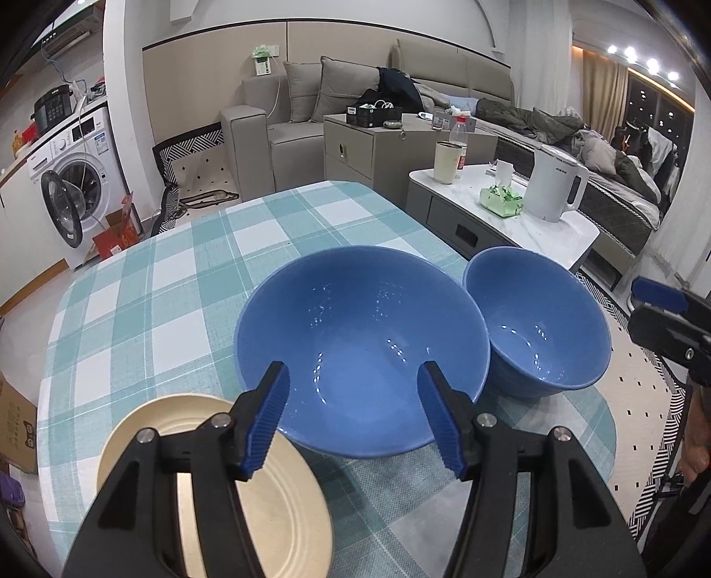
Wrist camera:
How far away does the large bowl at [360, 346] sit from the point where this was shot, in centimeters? It's roughly 24.5 cm from the lens.
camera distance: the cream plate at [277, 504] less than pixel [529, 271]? yes
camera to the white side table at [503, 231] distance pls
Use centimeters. That's 61.1 cm.
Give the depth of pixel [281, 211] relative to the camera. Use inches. Somewhere near 18.3 in.
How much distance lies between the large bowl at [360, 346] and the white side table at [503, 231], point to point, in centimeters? I'd say 56.6 cm.
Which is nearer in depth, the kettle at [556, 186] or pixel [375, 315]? That's pixel [375, 315].
